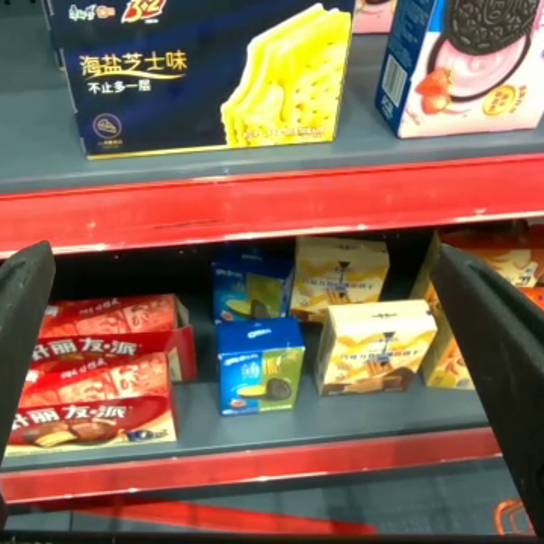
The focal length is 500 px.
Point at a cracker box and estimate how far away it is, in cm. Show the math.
Location: (198, 68)
Opposite edges: (67, 79), (343, 79)
Apparent span = 343 - 67 = 276 px
Real span ≈ 14.5 cm
Distance = focal length × real span / apparent span = 500 × 14.5 / 276 = 26.3 cm
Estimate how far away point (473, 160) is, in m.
0.291
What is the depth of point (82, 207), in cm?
27.2
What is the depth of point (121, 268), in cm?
72.2
